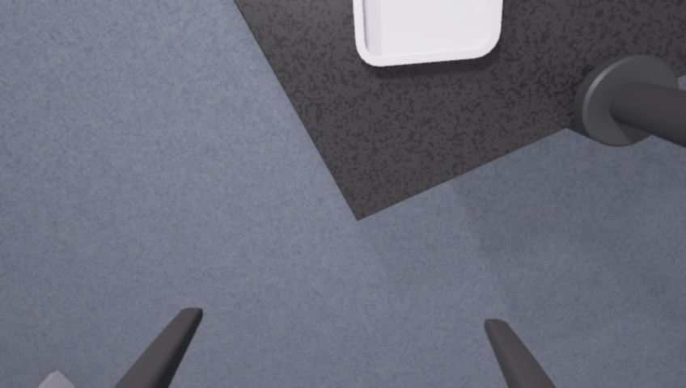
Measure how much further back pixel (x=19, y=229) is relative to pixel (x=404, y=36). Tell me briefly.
The extra depth of pixel (x=19, y=229) over pixel (x=404, y=36) is 100.5 cm.
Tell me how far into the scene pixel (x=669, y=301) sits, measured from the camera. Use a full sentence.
Relative to the camera, pixel (x=669, y=301) sits at a depth of 142.2 cm.
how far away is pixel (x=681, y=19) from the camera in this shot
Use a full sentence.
The distance between the camera and pixel (x=681, y=19) comes out to 36.2 cm.
